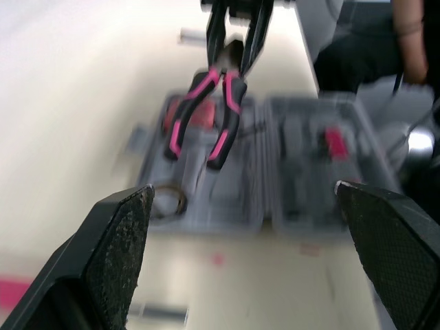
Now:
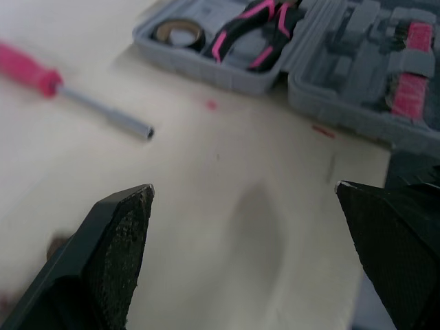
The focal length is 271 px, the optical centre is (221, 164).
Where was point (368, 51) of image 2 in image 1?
[307, 165]
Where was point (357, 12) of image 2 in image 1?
[287, 132]
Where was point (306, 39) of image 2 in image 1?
[264, 176]
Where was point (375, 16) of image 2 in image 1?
[301, 132]
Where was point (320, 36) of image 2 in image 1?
[272, 168]
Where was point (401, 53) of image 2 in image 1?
[332, 163]
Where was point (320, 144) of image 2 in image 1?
[312, 267]
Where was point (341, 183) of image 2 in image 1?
on the gripper
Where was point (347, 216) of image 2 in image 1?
on the gripper
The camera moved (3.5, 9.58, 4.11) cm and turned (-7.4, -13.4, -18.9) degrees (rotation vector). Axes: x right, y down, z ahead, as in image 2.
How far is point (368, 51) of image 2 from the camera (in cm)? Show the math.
Same point in image 1: (307, 165)
Lens distortion: small
Without the rotation = (307, 165) rotated by (7.4, 13.4, 18.9) degrees = (383, 171)
Parallax in y = 171 - 51 = 120 px
Pixels from centre = 171 - 164 = 7 px
Depth = (focal length · move down - pixels from centre · move ahead) / parallax = (271 · 9.58 - 7 · 4.11) / 120 = (2596.18 - 28.77) / 120 = 2567.41 / 120 = 21.4 cm
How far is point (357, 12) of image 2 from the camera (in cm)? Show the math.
Same point in image 1: (287, 132)
Lens distortion: small
Without the rotation = (287, 132) rotated by (7.4, 13.4, 18.9) degrees = (375, 129)
Parallax in y = 129 - 12 = 117 px
Pixels from centre = 129 - 164 = -35 px
Depth = (focal length · move down - pixels from centre · move ahead) / parallax = (271 · 9.58 - (-35) · 4.11) / 117 = (2596.18 - (-143.85)) / 117 = 2740.03 / 117 = 23.4 cm
